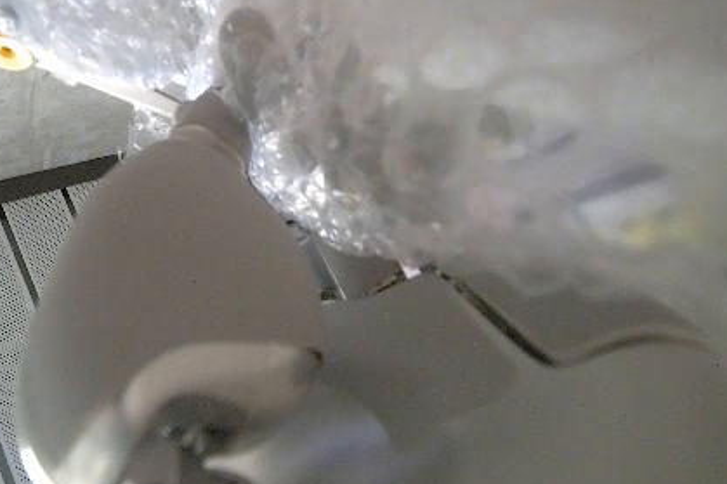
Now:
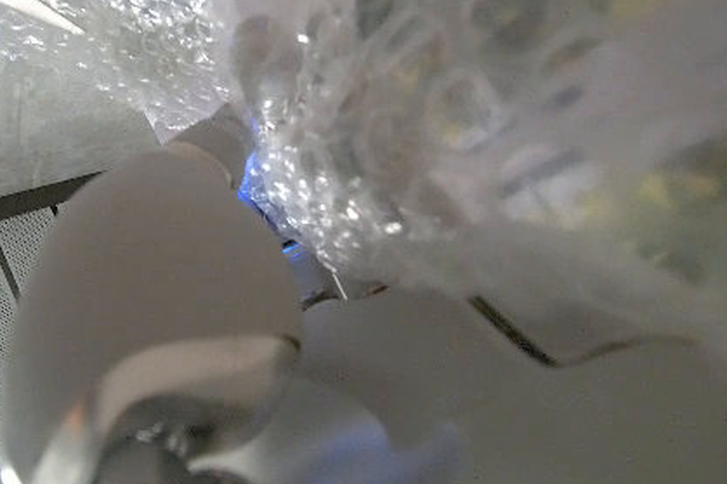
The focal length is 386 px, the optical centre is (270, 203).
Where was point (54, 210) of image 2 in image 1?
[65, 194]
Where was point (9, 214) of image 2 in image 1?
[20, 195]
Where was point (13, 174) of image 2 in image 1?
[24, 156]
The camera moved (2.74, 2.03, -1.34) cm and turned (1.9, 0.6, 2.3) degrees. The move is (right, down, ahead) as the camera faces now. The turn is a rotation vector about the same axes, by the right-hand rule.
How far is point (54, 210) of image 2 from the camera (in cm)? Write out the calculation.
In image 1: (65, 194)
Lens distortion: small
Without the rotation = (65, 194) rotated by (-1.9, -0.6, -2.3) degrees = (60, 215)
Disparity in x = 60 - 54 = 6 px, too small to triangulate
Depth ≈ 137.5 cm
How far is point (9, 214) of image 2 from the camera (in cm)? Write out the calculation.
In image 1: (20, 195)
Lens distortion: small
Without the rotation = (20, 195) rotated by (-1.9, -0.6, -2.3) degrees = (14, 218)
Disparity in x = 14 - 9 = 5 px, too small to triangulate
Depth ≈ 130.1 cm
